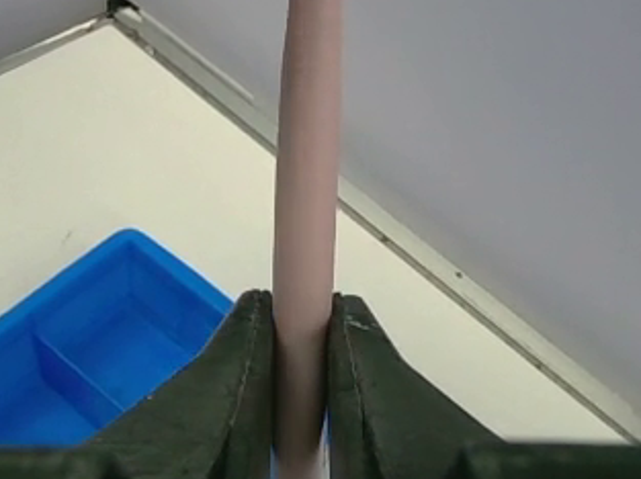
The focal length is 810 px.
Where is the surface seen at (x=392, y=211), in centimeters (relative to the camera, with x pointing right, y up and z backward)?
(6.3, 2.5, -71.0)

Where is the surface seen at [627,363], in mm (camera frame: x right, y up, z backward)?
(238, -96, -627)

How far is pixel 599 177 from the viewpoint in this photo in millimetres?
553

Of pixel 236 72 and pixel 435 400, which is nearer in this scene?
pixel 435 400

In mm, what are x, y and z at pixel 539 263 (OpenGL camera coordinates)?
(172, -18, -636)

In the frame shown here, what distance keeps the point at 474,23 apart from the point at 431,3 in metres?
0.04

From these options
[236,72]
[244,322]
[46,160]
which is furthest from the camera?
[236,72]

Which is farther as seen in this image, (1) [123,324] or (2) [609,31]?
(1) [123,324]

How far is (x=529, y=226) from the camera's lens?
623 mm

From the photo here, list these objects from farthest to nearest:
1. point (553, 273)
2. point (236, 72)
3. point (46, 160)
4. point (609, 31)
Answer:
point (236, 72), point (46, 160), point (553, 273), point (609, 31)

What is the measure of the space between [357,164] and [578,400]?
272 mm

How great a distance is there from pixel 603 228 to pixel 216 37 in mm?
407

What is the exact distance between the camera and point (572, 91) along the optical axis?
20.87 inches

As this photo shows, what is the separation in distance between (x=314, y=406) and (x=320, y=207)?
1.23 inches

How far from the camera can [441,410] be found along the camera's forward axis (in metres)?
0.09

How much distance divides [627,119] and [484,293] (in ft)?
0.69

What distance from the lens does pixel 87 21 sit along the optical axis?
0.86m

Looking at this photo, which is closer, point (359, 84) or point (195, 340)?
point (195, 340)

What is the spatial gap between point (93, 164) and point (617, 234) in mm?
424

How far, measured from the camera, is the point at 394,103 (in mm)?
653

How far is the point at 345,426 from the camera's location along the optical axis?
0.09 meters

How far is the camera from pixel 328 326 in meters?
0.13

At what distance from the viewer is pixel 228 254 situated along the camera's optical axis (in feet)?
2.13
